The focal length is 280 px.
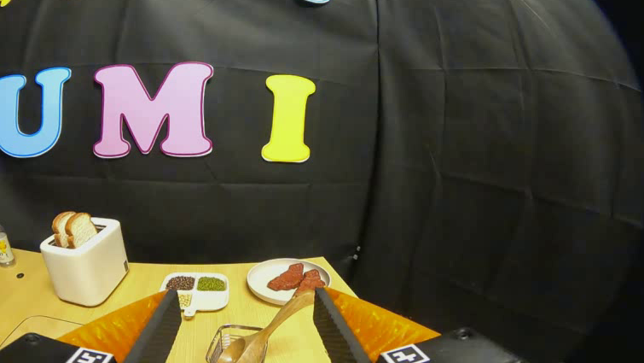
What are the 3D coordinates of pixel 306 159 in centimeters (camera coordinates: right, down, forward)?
(-4.9, -8.2, 89.6)

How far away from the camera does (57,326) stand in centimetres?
26.2

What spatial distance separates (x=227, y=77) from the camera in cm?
72.9

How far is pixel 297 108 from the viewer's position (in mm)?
856

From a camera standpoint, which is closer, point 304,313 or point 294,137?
point 304,313

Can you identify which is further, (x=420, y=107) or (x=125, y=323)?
(x=420, y=107)

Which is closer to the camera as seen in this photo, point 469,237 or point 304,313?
point 304,313

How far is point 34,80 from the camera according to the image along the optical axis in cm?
41.2

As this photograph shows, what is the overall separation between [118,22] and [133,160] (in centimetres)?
50.7

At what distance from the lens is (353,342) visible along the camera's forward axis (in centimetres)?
9.3

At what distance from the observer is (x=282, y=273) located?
0.650m

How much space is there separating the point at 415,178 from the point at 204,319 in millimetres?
791

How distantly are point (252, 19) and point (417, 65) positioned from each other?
0.609 meters

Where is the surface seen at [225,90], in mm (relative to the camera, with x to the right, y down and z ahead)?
(-273, -308, 733)

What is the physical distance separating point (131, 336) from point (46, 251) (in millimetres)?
502

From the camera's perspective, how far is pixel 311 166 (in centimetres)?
90.9

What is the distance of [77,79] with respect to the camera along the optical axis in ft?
1.631
